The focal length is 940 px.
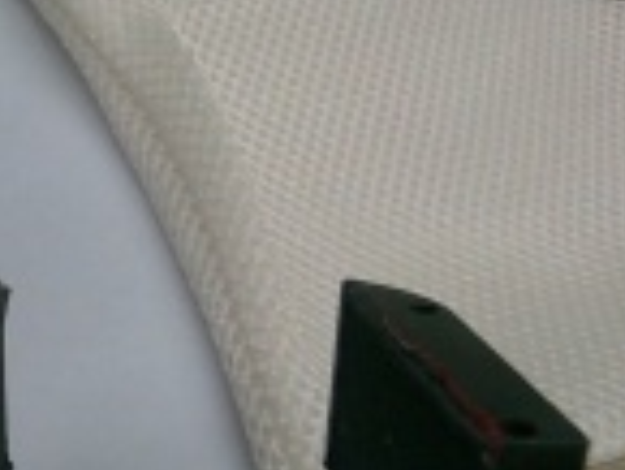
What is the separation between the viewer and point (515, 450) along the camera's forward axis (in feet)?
0.252

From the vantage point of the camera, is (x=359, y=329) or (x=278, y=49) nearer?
(x=359, y=329)

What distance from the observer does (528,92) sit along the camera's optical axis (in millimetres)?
290

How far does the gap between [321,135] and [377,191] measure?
2.1 cm

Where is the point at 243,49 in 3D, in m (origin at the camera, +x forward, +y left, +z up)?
(0.263, 0.020, 0.050)

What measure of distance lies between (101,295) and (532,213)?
0.119 meters

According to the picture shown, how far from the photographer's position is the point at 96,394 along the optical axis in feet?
0.614

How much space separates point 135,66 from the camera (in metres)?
0.249

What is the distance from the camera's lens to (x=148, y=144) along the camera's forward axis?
23.7cm

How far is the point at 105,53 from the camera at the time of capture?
0.250 m

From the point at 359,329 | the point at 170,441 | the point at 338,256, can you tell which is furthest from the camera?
the point at 338,256

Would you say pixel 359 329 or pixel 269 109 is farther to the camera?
pixel 269 109

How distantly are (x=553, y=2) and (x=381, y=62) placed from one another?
0.067 m

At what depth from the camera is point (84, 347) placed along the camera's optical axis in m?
0.194

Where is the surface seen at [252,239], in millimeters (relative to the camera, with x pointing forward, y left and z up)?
(228, 15, -1)

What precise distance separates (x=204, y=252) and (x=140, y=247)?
0.050 feet

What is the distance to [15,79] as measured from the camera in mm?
242

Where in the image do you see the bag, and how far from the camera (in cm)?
(506, 88), 28.8 cm
